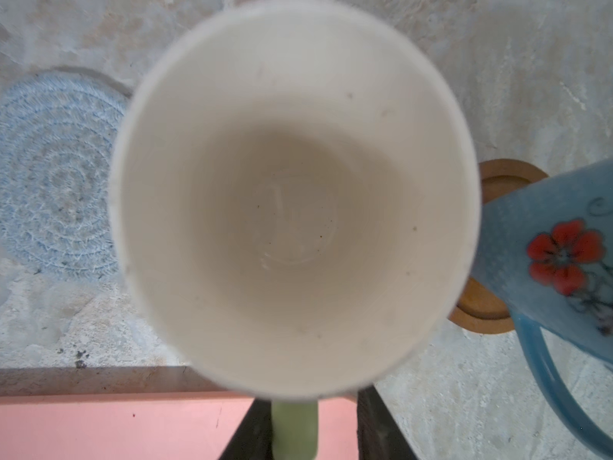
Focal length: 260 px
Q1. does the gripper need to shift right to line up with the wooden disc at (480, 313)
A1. yes

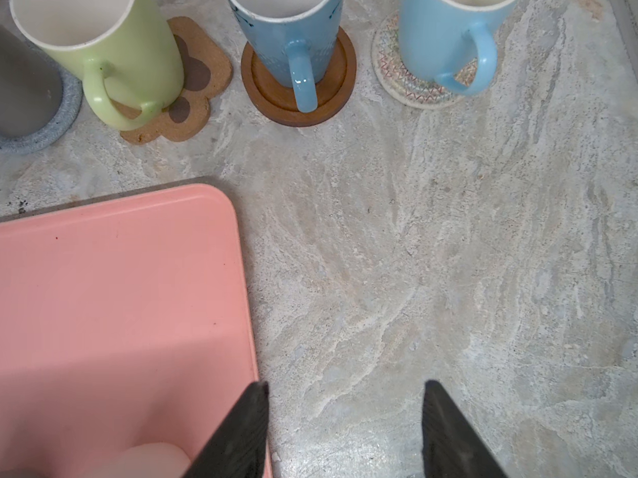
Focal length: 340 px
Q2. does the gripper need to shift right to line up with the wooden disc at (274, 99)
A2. no

